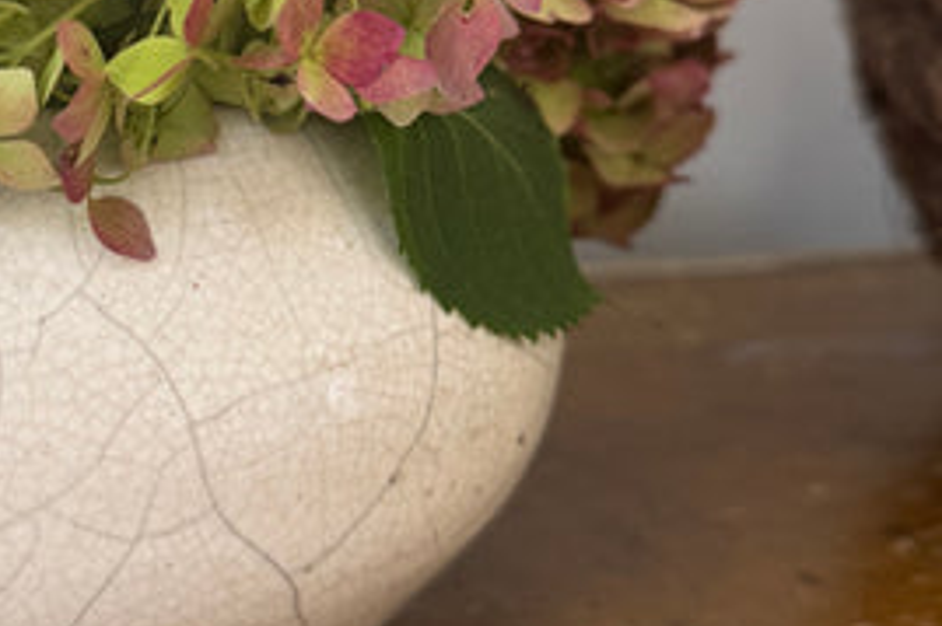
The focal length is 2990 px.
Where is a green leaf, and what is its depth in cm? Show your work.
Location: (485, 215)
Opposite edges: (439, 117), (541, 333)
Size in pixels = sqrt((541 - 439)^2 + (333 - 117)^2) = 239 px
Physical size ≈ 5.0 cm
Depth = focal length * physical size / size in pixels = 2990 * 5.0 / 239 = 62.6 cm
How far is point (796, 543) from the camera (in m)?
0.759
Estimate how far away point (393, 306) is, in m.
0.608
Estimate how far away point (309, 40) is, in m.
0.573
